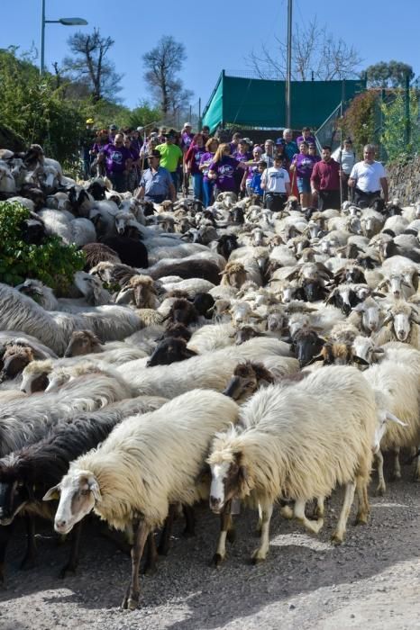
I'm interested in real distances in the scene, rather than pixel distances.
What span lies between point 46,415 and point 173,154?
44.6 ft

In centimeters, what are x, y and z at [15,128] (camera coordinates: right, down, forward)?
(-449, -432, 2039)

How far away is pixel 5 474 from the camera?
567 centimetres

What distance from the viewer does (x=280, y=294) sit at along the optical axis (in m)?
11.6

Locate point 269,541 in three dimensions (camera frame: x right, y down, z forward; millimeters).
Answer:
(411, 1556, 6059)

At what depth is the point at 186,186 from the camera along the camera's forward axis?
21.8m

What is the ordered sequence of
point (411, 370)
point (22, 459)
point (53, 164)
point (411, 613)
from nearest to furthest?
point (411, 613) < point (22, 459) < point (411, 370) < point (53, 164)

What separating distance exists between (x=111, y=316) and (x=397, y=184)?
506 inches

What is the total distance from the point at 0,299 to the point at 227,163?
9919mm

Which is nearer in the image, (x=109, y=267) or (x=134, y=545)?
(x=134, y=545)

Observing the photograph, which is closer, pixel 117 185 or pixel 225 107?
pixel 117 185

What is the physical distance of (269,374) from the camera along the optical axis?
7.21 meters

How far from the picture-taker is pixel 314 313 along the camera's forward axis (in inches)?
397

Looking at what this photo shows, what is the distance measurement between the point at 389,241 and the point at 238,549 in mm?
9009

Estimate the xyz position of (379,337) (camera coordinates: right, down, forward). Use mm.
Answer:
(1735, 226, 9016)

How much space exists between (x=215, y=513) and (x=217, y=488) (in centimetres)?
64

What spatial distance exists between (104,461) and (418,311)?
5.07 m

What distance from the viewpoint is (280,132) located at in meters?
28.1

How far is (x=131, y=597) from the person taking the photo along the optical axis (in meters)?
5.29

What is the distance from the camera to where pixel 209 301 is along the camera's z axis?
10.7m

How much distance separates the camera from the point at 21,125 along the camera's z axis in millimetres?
20484

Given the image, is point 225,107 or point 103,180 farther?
point 225,107

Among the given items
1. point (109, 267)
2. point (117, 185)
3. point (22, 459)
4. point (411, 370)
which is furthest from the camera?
point (117, 185)
